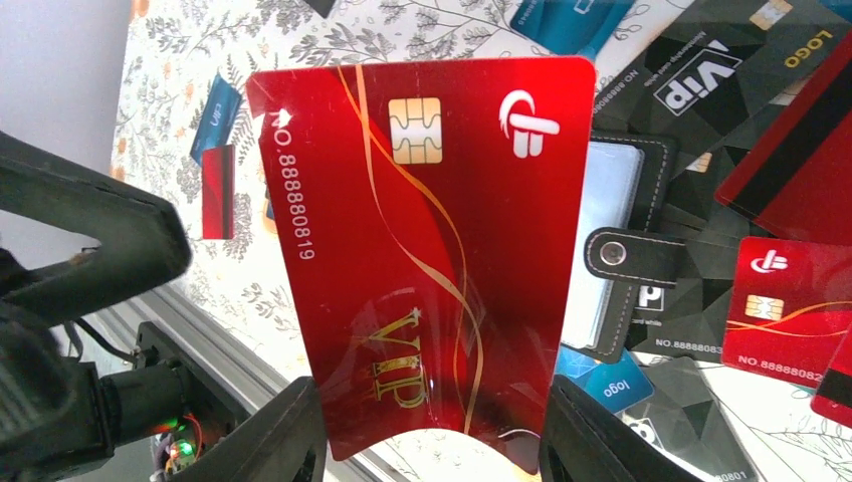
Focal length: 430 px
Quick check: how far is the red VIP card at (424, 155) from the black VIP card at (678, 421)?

around 18.2 centimeters

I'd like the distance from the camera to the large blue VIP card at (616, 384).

around 19.9 centimeters

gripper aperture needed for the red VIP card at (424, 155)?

around 5.1 centimeters

